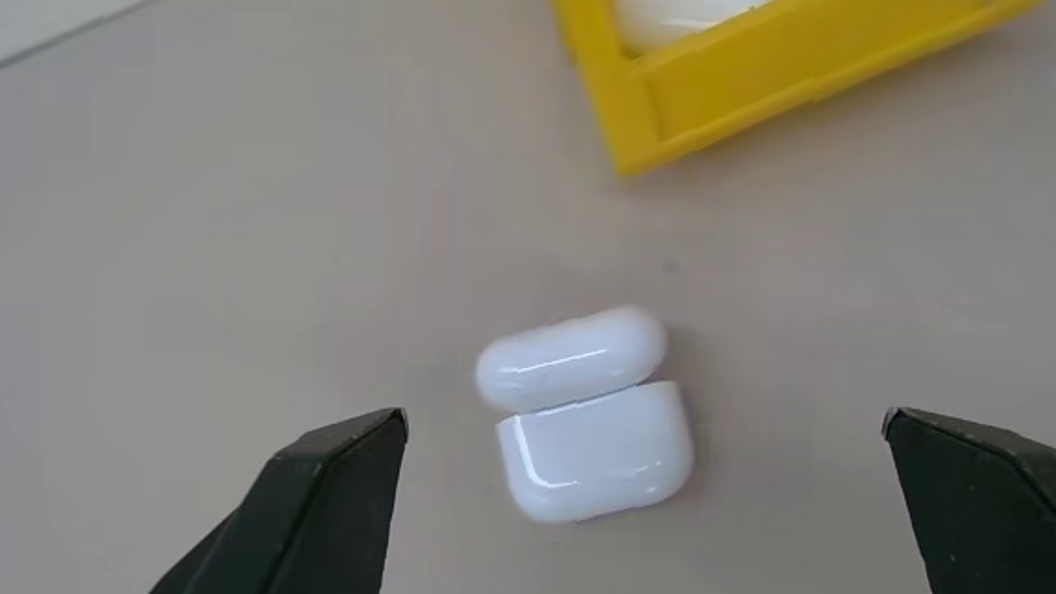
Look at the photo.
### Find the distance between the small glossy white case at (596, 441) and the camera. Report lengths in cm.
19.4

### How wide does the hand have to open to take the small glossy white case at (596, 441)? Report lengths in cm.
5.0

